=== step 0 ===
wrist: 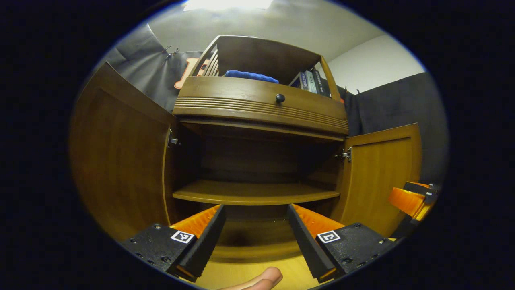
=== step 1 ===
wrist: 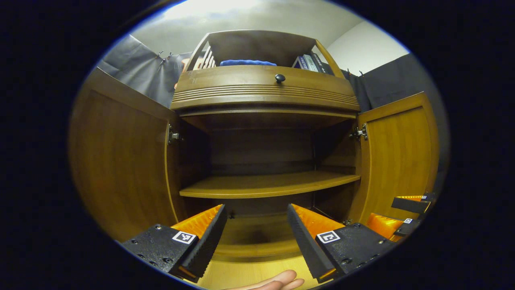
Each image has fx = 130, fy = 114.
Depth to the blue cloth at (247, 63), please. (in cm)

The depth is 30.6 centimetres.

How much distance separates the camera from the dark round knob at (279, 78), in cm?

Somewhere near 26.3 centimetres.

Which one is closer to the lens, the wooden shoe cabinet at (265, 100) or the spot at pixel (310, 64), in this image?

Looks like the wooden shoe cabinet at (265, 100).

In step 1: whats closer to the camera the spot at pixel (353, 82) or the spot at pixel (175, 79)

The spot at pixel (175, 79) is closer to the camera.

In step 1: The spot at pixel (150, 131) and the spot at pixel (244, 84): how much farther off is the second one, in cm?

Approximately 9.4 centimetres.

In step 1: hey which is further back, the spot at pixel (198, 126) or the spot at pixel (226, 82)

the spot at pixel (198, 126)

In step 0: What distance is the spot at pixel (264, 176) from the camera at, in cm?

Depth: 62.6 centimetres.

